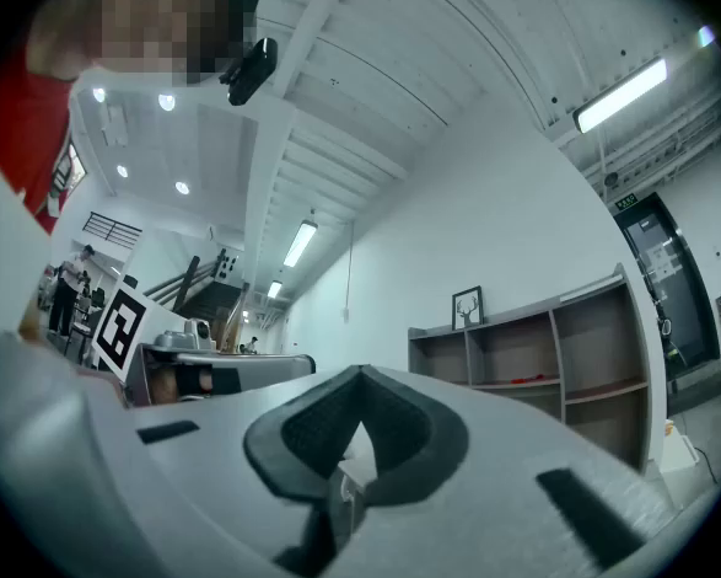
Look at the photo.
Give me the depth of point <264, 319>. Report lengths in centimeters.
It's 468 centimeters away.
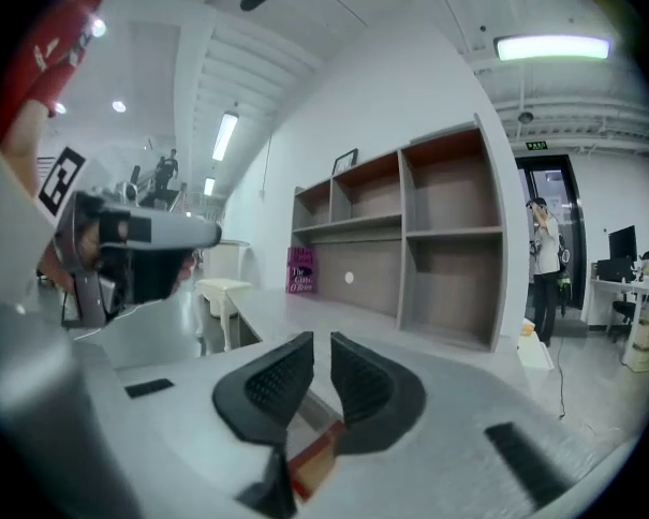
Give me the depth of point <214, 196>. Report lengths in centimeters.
It's 372 centimeters away.
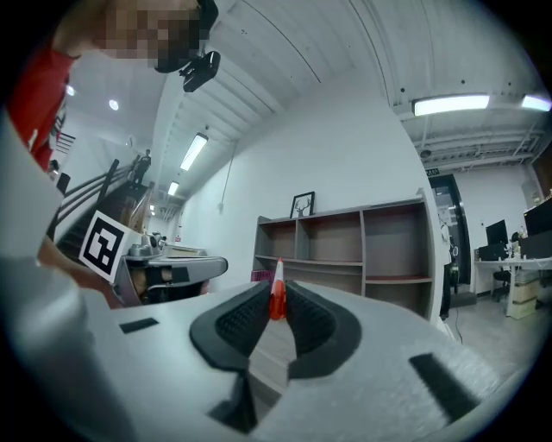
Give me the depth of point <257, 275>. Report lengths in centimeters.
It's 74 centimeters away.
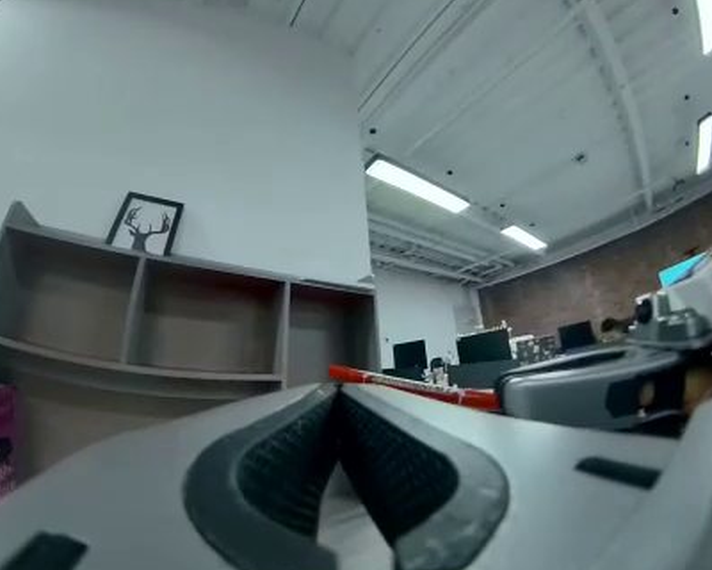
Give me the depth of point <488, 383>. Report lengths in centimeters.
It's 241 centimeters away.
